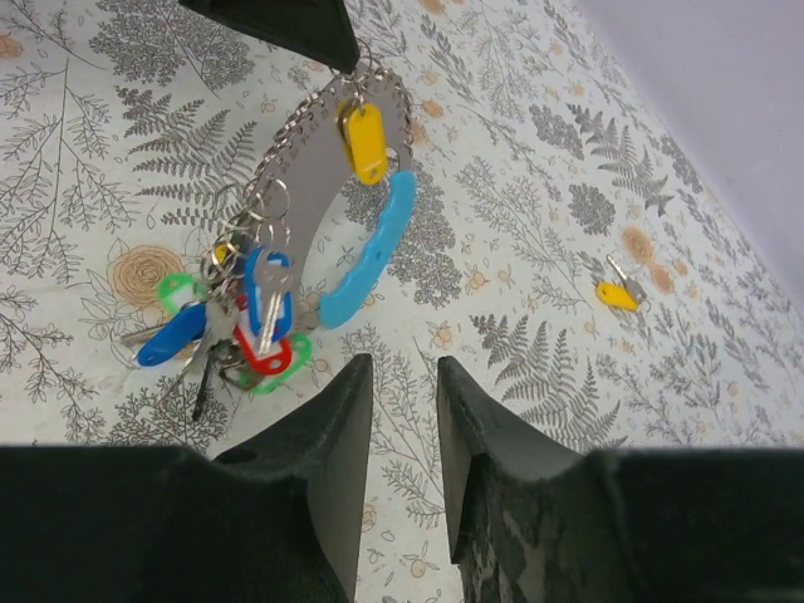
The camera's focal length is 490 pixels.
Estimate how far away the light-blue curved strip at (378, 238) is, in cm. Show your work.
Actual size ≈ 11.6 cm
Endpoints: (327, 327), (414, 177)
Size in the image = sqrt((414 - 327)^2 + (327 - 177)^2) = 173 px
Depth = focal length * actual size / size in the image = 490 * 11.6 / 173 = 32.9 cm
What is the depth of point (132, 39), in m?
0.33
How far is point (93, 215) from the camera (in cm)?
28.1
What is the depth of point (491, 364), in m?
0.35
